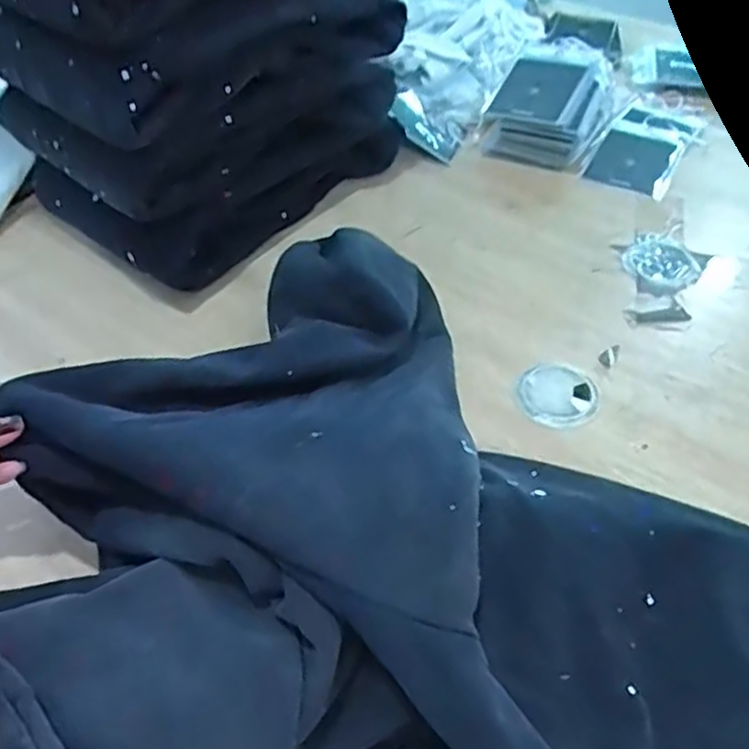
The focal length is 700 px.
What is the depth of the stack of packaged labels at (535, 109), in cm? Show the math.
Edge pixels: (556, 54), (530, 164)
Real size ≈ 12.3 cm
Size in pixels = sqrt((556 - 530)^2 + (164 - 54)^2) = 113 px
Depth = focal length * real size / size in pixels = 700 * 12.3 / 113 = 76.2 cm
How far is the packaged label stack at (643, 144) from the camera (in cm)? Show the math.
Edge pixels: (583, 177), (705, 124)
Real size ≈ 14.7 cm
Size in pixels = sqrt((705 - 583)^2 + (177 - 124)^2) = 133 px
Depth = focal length * real size / size in pixels = 700 * 14.7 / 133 = 77.4 cm
